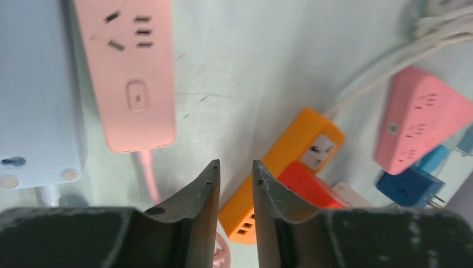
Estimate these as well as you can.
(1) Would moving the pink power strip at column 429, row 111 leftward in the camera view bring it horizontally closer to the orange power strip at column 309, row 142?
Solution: yes
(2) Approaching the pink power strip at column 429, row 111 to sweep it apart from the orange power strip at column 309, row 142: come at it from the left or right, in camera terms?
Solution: left
